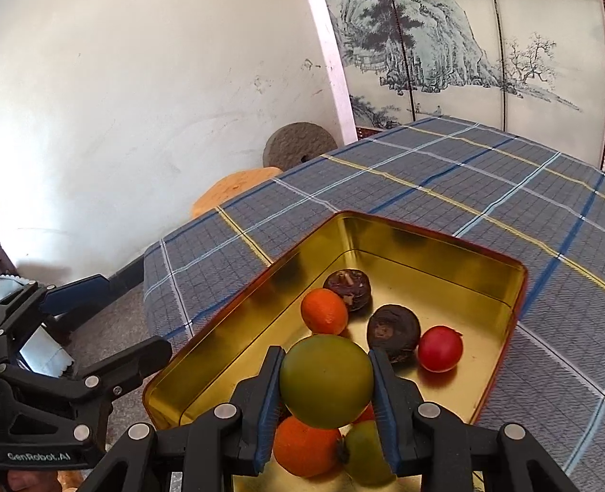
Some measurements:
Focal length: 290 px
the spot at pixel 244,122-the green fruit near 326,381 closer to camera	the green fruit near 326,381
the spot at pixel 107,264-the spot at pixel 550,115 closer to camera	the spot at pixel 550,115
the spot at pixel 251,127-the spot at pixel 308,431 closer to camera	the spot at pixel 308,431
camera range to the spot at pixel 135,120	1.23 metres
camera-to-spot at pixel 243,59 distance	1.35 metres
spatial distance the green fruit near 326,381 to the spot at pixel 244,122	1.65 metres
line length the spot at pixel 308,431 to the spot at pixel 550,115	1.07 metres
